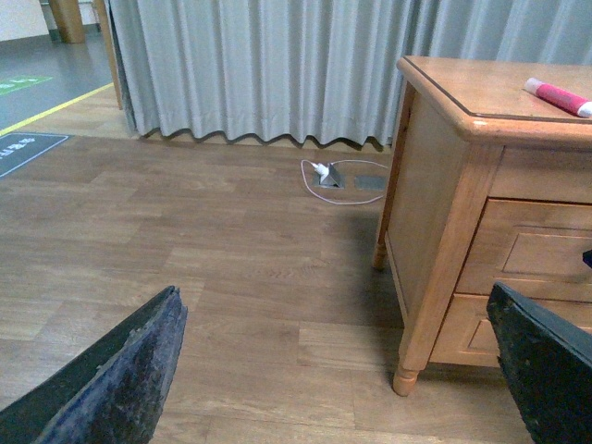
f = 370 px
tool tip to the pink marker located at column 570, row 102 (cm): 43
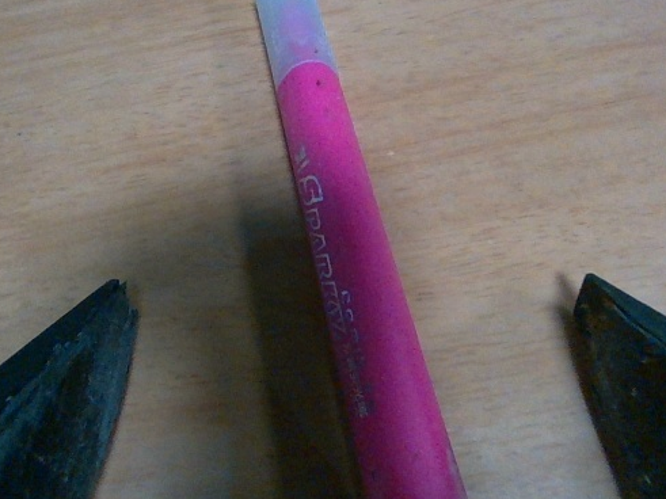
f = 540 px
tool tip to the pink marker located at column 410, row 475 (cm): 3
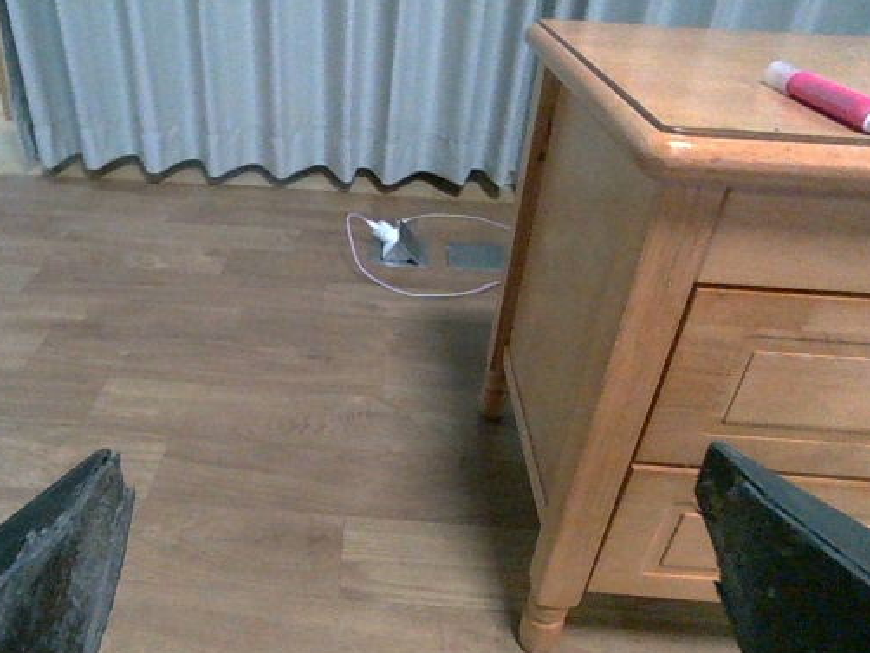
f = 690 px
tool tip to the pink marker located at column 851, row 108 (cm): 44
